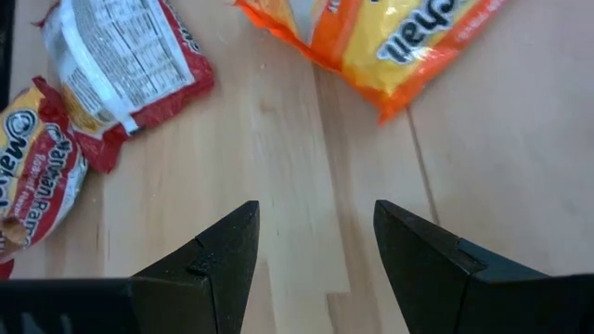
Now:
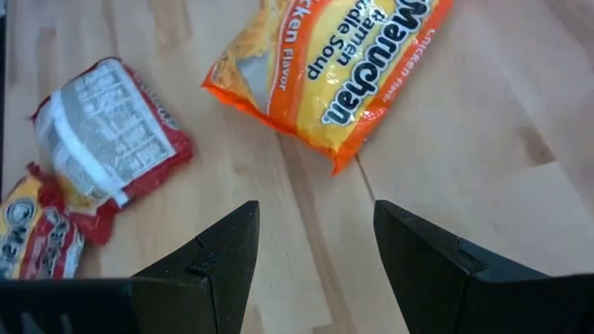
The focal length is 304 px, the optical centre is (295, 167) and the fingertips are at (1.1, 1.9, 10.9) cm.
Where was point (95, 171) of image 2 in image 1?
[103, 89]
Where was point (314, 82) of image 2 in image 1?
[374, 5]
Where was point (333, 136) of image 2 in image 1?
[387, 77]
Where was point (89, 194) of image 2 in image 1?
[95, 114]
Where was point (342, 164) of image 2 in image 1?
[391, 112]
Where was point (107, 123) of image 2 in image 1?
[120, 35]
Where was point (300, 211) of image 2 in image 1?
[329, 163]
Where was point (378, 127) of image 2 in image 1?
[443, 73]
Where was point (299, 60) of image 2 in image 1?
out of view
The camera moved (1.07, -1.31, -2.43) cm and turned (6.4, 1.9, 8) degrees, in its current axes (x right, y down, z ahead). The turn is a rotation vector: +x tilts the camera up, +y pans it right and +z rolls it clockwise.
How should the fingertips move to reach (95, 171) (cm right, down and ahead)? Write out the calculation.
In image 1: (103, 89)
Lens distortion: small
Without the rotation = (103, 89) rotated by (-6.4, -1.9, -8) degrees = (85, 151)
Shift in y = 151 - 171 = -20 px
Pixels from centre = 151 - 167 = -16 px
Depth = (focal length × move down - pixels from centre × move ahead) / shift = (304 × (-1.31) - (-16) × (-2.43)) / (-20) = (-398.24 - 38.88) / (-20) = -437.12 / (-20) = 21.9 cm
Right of the camera ≈ -14.7 cm
Down from the camera ≈ 0.3 cm
Offset = (right, down, depth) - fingertips = (-14.7, 0.3, 21.9) - (1.1, 1.9, 10.9) = (-15.8, -1.6, 11.0) cm
Is that point where the fingertips would close? no
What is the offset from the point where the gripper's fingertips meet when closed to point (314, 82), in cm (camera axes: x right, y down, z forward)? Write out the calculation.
In image 1: (374, 5)
Lens distortion: small
Without the rotation = (374, 5) rotated by (-6.4, -1.9, -8) degrees = (340, 39)
Shift in y = 39 - 82 = -43 px
Pixels from centre = 39 - 167 = -128 px
Depth = (focal length × move down - pixels from centre × move ahead) / shift = (304 × (-1.31) - (-128) × (-2.43)) / (-43) = (-398.24 - 311.04) / (-43) = -709.28 / (-43) = 16.5 cm
Right of the camera = (x - centre x) × depth / focal length = (314 - 295) × 16.5 / 304 = 1.0 cm
Down from the camera = (y - centre y) × depth / focal length = (82 - 167) × 16.5 / 304 = -4.6 cm
Offset = (right, down, depth) - fingertips = (1.0, -4.6, 16.5) - (1.1, 1.9, 10.9) = (-0.1, -6.5, 5.6) cm
Is that point where the fingertips would close? no
